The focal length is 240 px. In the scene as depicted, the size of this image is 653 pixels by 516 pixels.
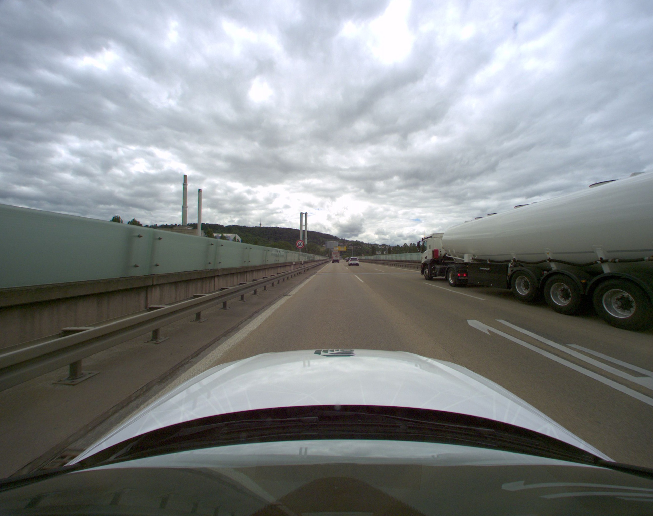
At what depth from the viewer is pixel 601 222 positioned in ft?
18.2

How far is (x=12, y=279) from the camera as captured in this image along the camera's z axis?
10.2 feet

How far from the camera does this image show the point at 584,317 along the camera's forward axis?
19.3 feet

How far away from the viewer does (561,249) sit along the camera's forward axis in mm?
6625

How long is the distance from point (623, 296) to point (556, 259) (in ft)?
6.80

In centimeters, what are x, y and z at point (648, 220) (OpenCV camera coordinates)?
(613, -69, 473)

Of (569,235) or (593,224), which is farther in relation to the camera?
(569,235)

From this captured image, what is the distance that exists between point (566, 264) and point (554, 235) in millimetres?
831

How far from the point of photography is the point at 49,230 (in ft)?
11.5

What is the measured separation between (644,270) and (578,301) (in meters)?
1.36

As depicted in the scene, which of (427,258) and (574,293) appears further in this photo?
(427,258)

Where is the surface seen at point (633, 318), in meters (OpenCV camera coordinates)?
(6.07, 1.23, 4.90)

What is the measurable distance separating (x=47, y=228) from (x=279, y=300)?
6.22 metres

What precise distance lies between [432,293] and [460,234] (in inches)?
153

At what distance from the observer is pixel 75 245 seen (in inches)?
150

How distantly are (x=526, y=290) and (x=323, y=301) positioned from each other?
6.51 metres

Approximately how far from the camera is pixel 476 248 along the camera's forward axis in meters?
10.7

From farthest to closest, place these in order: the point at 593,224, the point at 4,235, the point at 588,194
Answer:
the point at 588,194, the point at 593,224, the point at 4,235

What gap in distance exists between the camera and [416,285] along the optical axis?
1306 centimetres

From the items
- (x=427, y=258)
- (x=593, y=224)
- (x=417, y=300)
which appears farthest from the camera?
(x=427, y=258)

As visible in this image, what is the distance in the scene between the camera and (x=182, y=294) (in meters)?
6.55

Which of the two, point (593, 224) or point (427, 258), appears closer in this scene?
point (593, 224)

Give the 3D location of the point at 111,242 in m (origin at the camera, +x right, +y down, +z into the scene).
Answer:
(-4.02, -0.26, 4.47)
